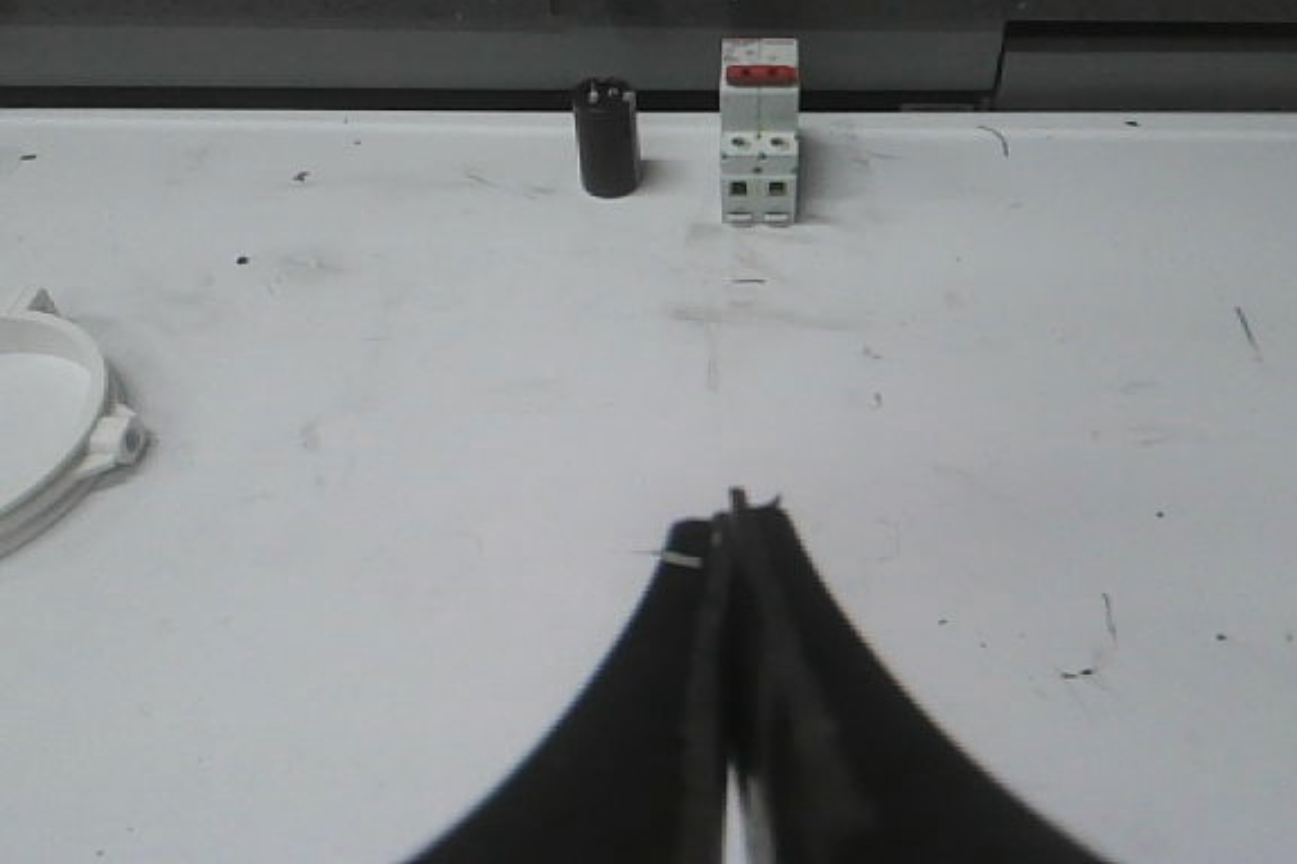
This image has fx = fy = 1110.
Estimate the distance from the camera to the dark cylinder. Approximately 19.9in.
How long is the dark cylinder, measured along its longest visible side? Approximately 2.3in.
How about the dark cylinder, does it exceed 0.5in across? Yes.
